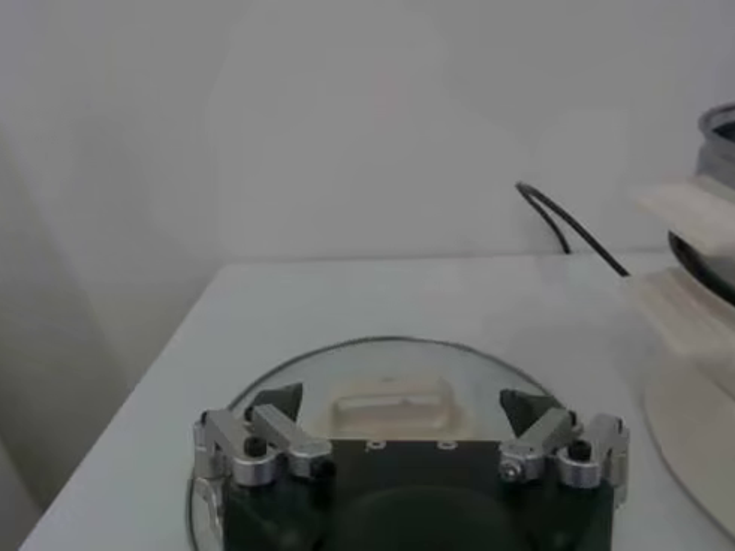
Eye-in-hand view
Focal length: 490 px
What distance is the spot at pixel x=351, y=259 from the camera at?
a) 434.0 cm
b) 228.8 cm
c) 63.6 cm
d) 120.6 cm
Answer:
c
From this vantage point, how far off is the spot at pixel x=235, y=393?
a) 42.4 cm
b) 86.6 cm
c) 10.2 cm
d) 20.8 cm
Answer:
a
Check if the spot at pixel x=638, y=145 is closer to camera than the spot at pixel x=77, y=508.
a) No
b) Yes
Answer:
a
What's the distance between the spot at pixel x=550, y=80 and the spot at pixel x=77, y=508?
a) 57.8 cm
b) 82.3 cm
Answer:
a
Not the pixel distance, the real one: how far is the spot at pixel x=226, y=349 from the spot at pixel x=427, y=38?
a) 38.1 cm
b) 9.1 cm
c) 4.5 cm
d) 18.6 cm
Answer:
a
